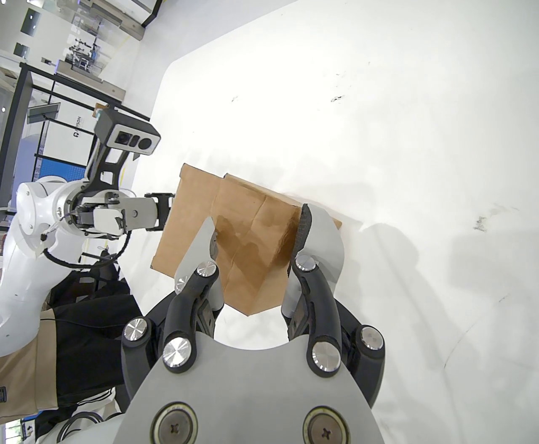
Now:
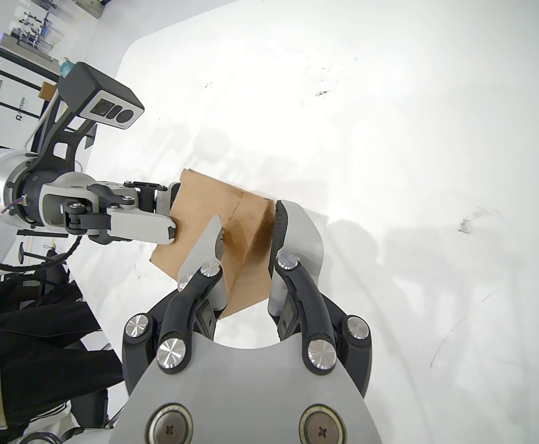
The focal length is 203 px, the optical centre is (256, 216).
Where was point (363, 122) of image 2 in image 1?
[378, 124]
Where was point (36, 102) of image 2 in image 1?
[90, 120]
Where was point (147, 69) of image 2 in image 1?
[183, 88]
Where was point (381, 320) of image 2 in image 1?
[397, 319]
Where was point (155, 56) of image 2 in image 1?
[189, 76]
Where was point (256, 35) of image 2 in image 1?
[277, 48]
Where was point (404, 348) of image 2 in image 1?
[420, 349]
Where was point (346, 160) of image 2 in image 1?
[362, 161]
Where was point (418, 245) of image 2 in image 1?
[435, 244]
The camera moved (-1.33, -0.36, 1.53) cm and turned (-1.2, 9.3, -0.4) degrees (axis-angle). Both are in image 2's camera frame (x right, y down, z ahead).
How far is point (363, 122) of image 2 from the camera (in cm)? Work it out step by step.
In image 1: (378, 124)
Lens distortion: too large to triangulate
Estimated depth: about 16.9 cm
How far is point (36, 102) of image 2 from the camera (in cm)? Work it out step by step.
In image 1: (90, 120)
Lens distortion: too large to triangulate
Estimated depth: about 226.2 cm
